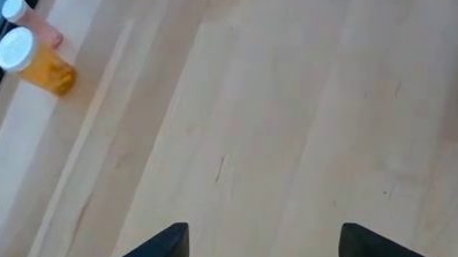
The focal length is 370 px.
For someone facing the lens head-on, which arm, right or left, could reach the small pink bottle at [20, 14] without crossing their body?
Right
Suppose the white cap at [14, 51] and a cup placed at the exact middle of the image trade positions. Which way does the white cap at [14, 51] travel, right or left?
Right
